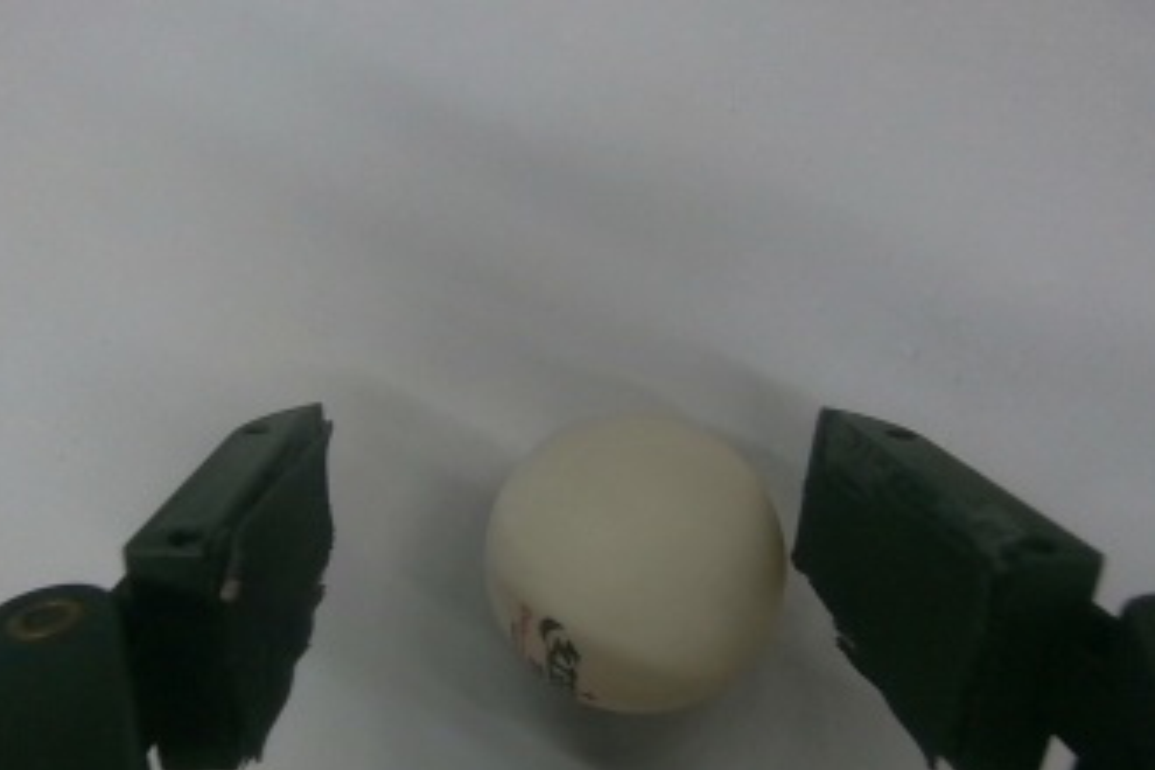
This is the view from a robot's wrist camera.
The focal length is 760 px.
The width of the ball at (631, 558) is 4 centimetres.
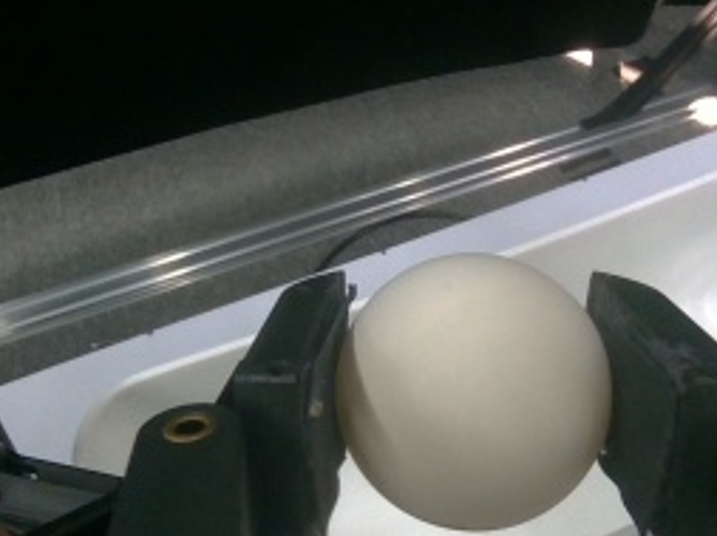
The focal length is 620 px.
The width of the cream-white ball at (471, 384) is 4 centimetres.
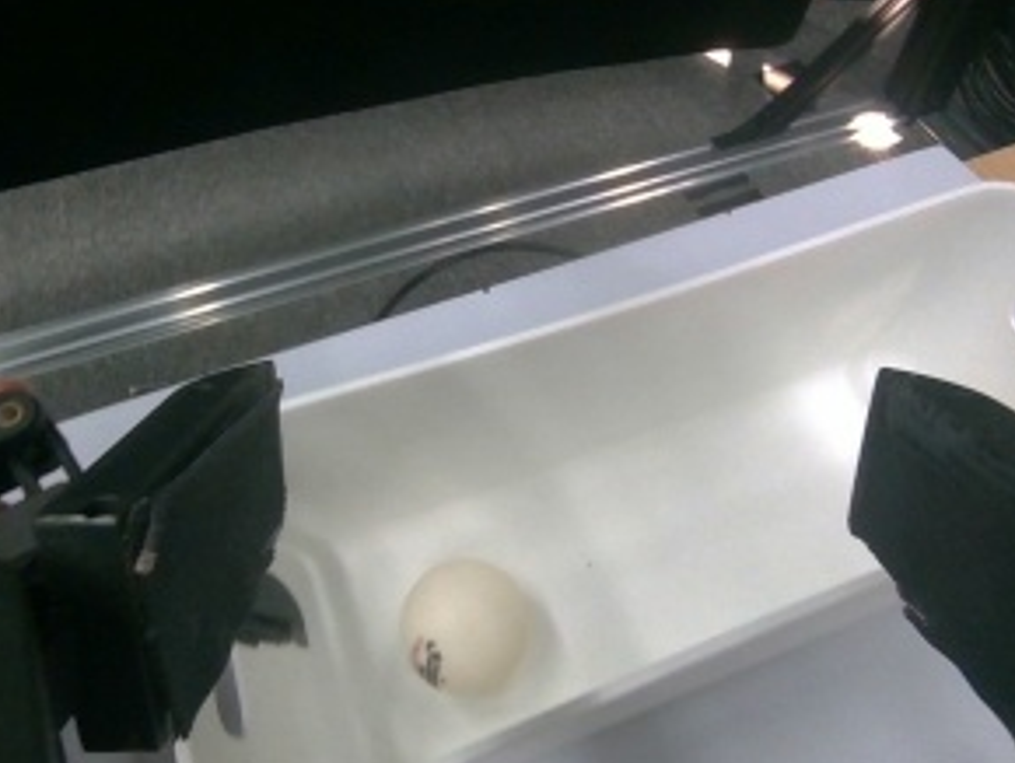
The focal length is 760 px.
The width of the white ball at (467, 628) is 4 centimetres.
